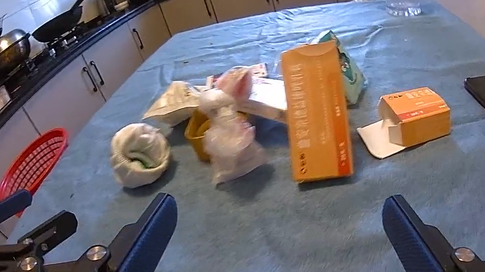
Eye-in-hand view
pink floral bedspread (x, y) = Pink floral bedspread not visible.
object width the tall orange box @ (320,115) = 4.8 centimeters.
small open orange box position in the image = (413,120)
